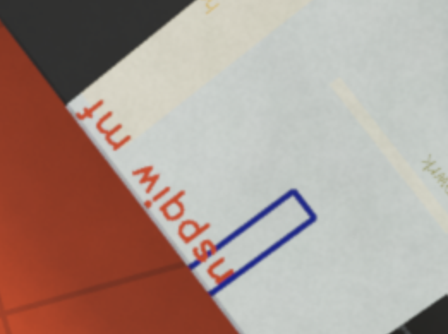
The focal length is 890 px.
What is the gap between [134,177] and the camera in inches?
5.82

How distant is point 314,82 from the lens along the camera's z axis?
0.481 feet

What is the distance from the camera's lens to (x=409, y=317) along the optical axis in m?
0.15

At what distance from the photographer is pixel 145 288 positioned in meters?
0.18

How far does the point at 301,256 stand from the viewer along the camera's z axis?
147 mm

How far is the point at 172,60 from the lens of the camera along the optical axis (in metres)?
0.15
